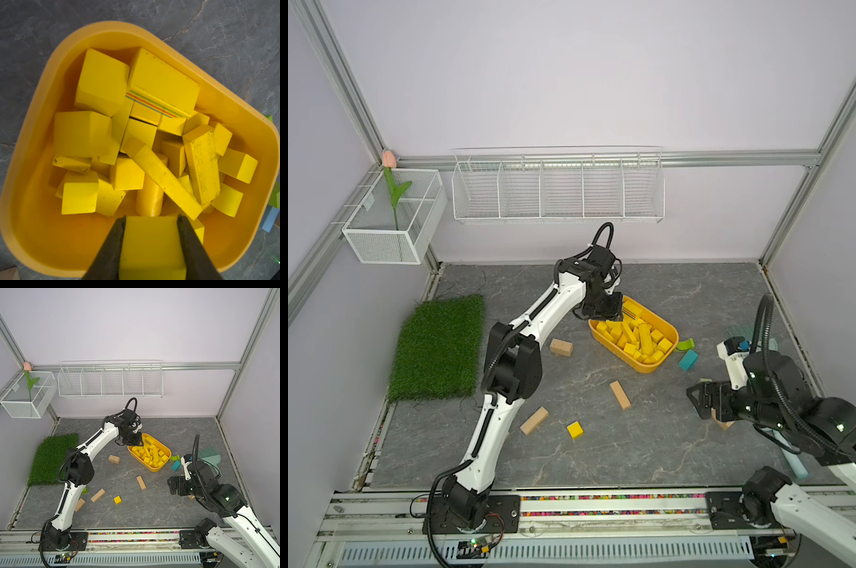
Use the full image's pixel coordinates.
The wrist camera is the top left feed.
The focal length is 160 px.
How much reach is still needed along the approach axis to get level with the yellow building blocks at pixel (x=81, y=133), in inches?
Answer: 1.3 inches
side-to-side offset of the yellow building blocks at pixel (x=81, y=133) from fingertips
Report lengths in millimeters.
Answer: 45 millimeters left
